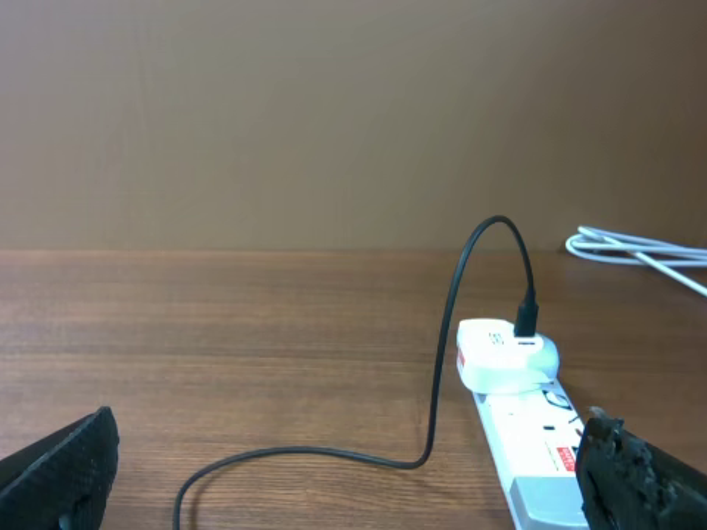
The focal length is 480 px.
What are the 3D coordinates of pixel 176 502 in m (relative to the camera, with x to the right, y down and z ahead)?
(-0.109, 0.147, 0.292)

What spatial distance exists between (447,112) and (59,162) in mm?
481

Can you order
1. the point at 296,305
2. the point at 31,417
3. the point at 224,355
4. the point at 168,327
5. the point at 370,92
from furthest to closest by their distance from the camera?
the point at 370,92 → the point at 296,305 → the point at 168,327 → the point at 224,355 → the point at 31,417

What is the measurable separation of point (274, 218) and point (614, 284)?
0.426m

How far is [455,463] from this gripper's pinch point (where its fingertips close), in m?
0.261

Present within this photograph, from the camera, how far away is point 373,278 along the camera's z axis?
57.1 centimetres

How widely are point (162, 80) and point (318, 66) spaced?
0.181 metres

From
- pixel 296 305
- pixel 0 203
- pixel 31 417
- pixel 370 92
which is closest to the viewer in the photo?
pixel 31 417

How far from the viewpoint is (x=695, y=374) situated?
0.417m

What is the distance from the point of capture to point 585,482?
0.093 meters

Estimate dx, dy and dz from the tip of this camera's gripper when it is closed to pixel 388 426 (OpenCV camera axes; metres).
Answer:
(0.027, 0.085, 0.259)

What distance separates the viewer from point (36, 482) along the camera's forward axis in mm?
70

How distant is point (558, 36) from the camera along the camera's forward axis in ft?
1.775

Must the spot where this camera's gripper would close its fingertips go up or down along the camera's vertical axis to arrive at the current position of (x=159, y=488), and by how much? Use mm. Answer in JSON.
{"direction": "down", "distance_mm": 107}

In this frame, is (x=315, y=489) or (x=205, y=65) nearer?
(x=315, y=489)

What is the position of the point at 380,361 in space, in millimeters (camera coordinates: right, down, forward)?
(24, 86, 426)

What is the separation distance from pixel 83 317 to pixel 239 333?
0.547 feet

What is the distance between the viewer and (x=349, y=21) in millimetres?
527

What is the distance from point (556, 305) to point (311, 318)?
26.6 centimetres

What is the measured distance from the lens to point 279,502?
11.57 inches

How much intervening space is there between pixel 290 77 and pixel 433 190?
22.4 cm

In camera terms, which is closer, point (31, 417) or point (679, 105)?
point (31, 417)

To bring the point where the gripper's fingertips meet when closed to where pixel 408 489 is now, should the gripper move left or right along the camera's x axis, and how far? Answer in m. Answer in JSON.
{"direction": "right", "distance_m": 0.036}

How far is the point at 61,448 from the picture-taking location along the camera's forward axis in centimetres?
7.6

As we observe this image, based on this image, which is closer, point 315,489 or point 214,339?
point 315,489

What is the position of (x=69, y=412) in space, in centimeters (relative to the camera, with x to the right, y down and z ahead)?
(-21.7, 11.3, 36.0)

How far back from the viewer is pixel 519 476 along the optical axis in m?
0.287
